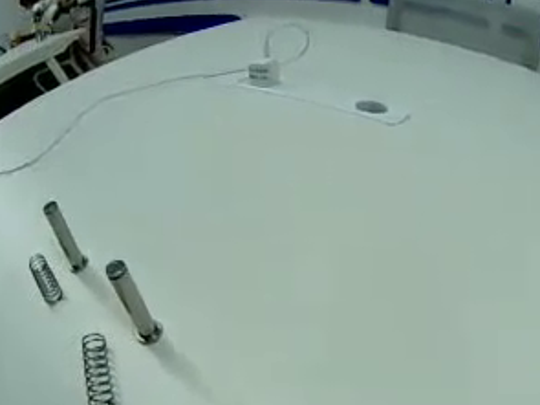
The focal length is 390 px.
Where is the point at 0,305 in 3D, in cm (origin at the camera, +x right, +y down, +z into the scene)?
(-22.0, 6.6, 24.8)

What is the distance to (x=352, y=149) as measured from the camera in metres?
0.382

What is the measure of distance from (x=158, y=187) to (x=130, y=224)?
0.172 feet

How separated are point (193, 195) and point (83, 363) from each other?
171mm

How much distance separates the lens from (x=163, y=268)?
0.262 metres

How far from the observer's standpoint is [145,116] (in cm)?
50.5

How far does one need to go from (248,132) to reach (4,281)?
28.7cm

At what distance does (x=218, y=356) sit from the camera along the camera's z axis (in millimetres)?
201

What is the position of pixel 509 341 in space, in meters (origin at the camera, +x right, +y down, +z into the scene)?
(0.143, 0.079, 0.188)

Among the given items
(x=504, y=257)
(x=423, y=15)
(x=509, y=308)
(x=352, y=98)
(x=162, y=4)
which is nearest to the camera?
(x=509, y=308)

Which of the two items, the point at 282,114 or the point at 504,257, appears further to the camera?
the point at 282,114

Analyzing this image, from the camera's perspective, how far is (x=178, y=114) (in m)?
0.490

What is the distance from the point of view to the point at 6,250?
30.4 centimetres

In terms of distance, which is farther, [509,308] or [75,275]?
[75,275]

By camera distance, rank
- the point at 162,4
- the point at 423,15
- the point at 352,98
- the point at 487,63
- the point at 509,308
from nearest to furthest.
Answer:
the point at 509,308 < the point at 352,98 < the point at 487,63 < the point at 423,15 < the point at 162,4

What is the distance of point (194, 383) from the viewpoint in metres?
0.187

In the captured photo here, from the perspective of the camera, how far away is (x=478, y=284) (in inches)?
8.93

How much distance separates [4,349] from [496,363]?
0.324m

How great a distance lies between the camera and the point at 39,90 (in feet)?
6.725

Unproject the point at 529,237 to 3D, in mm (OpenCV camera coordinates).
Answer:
(209, 19, 263)

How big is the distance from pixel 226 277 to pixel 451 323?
0.146m

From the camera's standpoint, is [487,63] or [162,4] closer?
[487,63]

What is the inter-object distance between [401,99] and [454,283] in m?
0.335
